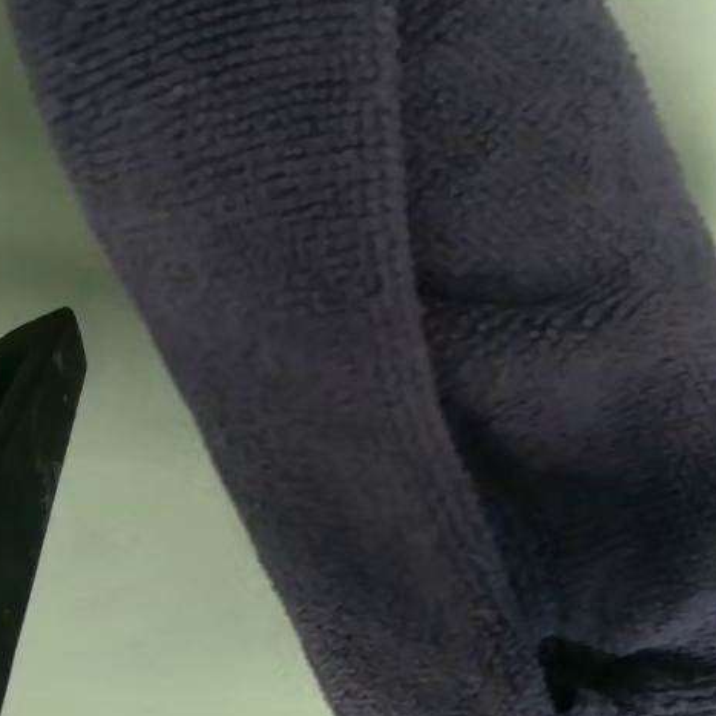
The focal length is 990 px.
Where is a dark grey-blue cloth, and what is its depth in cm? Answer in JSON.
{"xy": [339, 83], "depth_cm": 8.3}
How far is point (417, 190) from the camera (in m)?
0.090
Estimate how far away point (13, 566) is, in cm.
9.9
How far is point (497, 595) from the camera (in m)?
0.102
